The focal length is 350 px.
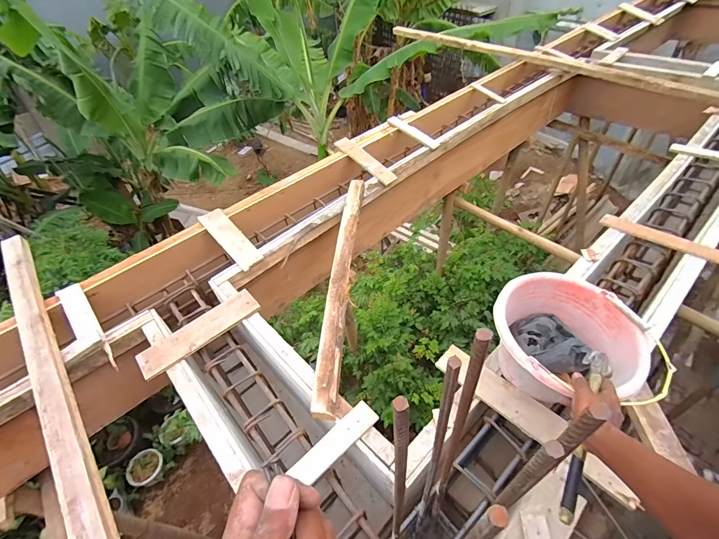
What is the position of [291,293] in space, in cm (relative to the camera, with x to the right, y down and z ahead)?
(-28.4, 9.9, 145.7)

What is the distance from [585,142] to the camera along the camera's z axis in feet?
7.742

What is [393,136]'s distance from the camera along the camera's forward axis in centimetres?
163.5

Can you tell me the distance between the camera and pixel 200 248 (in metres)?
1.267

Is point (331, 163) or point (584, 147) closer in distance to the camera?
point (331, 163)

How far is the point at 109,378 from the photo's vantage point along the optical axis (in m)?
1.142

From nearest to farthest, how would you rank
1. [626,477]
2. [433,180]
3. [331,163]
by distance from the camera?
[626,477]
[331,163]
[433,180]

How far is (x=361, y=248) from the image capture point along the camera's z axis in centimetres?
163.8

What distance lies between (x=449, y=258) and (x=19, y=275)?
231.4 centimetres

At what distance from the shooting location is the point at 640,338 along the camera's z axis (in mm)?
705

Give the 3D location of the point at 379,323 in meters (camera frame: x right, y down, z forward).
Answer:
(0.128, 0.341, 2.205)

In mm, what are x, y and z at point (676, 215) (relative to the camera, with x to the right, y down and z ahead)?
(1314, -224, 1446)

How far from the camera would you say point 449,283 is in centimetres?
247.0

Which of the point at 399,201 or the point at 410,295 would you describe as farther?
the point at 410,295

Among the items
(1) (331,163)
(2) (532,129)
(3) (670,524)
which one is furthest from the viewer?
(2) (532,129)

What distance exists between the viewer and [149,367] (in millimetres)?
923

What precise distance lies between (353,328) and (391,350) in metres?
0.291

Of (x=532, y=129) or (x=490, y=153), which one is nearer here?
(x=490, y=153)

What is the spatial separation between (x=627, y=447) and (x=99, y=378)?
4.482ft

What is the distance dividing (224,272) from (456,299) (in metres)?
1.730

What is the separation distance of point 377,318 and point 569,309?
143.3 centimetres

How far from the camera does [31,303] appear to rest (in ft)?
3.356

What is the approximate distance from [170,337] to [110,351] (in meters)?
0.196
